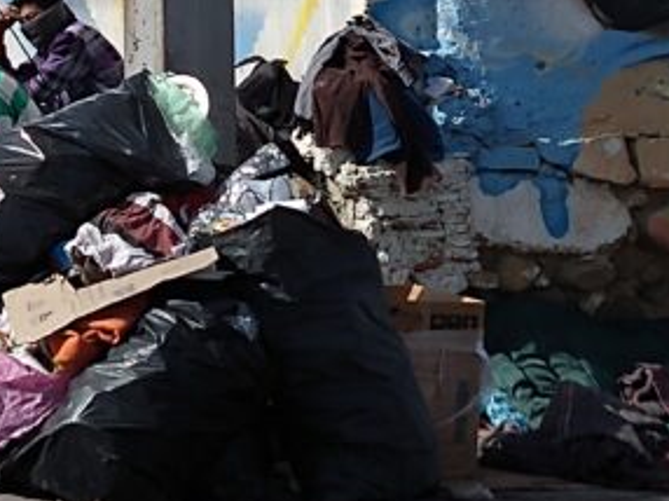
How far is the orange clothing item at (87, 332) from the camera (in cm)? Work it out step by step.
Opposite edges: (43, 353), (146, 300)
Actual size: about 33.6 cm
Size in the image = sqrt((146 - 43)^2 + (353 - 300)^2) = 116 px
Focal length: about 2220 px
Depth = focal length * actual size / size in the image = 2220 * 33.6 / 116 = 643.0 cm
